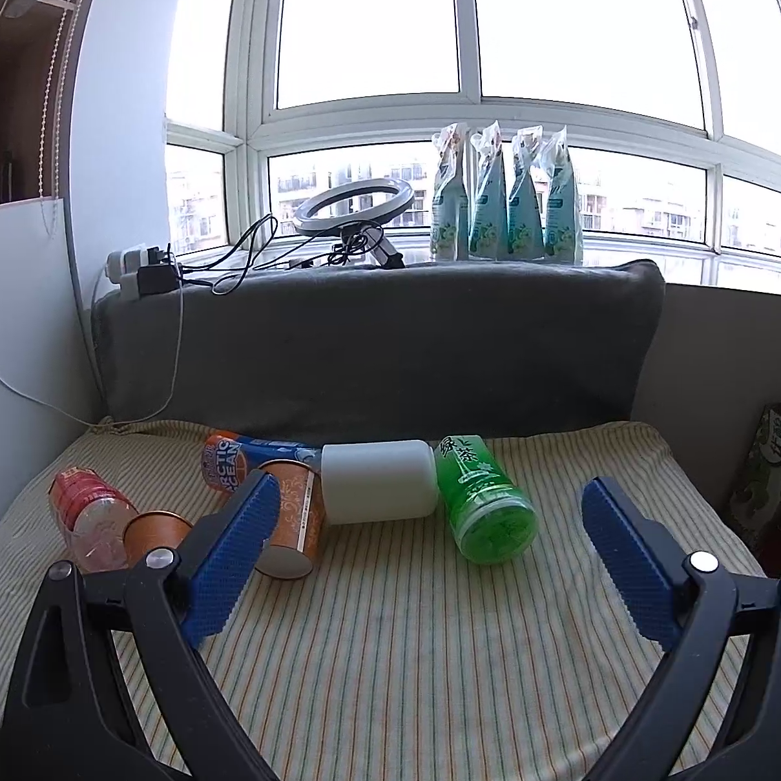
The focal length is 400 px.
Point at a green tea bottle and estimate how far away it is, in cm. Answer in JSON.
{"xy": [486, 499], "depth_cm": 28.0}
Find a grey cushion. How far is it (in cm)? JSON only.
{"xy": [379, 346], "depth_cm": 47.5}
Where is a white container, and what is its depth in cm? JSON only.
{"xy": [379, 481], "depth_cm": 31.9}
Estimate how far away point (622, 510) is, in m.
0.088
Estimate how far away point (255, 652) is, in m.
0.208
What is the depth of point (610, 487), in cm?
9.8
